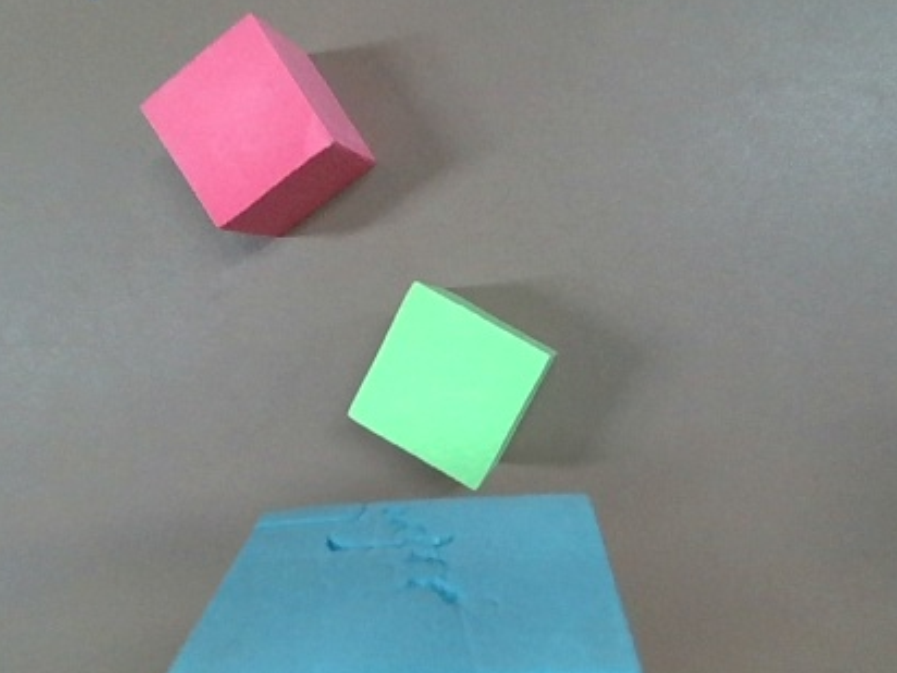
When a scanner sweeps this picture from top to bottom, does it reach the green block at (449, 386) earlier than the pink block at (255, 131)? No.
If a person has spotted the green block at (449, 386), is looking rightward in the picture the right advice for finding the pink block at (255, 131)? No.
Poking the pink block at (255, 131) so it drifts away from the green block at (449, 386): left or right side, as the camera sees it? Right.
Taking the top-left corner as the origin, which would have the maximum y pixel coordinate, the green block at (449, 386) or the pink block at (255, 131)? The green block.
